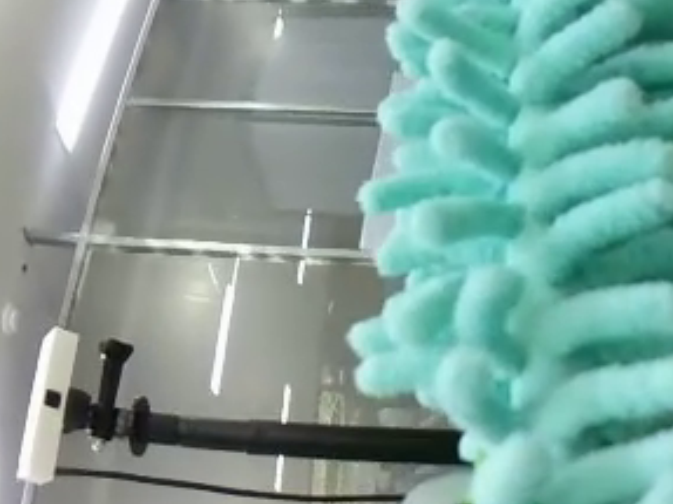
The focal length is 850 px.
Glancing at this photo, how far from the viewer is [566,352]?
9.6 cm

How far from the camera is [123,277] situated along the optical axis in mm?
2920

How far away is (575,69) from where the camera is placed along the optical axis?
0.105 m

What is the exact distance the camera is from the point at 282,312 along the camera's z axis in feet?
9.331

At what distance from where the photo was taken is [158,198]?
301.0 cm

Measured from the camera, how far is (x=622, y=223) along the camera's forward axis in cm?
9.6

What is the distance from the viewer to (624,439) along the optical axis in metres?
0.092

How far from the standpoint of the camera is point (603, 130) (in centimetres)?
10.1

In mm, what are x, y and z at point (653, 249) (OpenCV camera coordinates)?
(38, 0, 99)

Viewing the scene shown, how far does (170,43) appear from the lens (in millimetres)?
3200
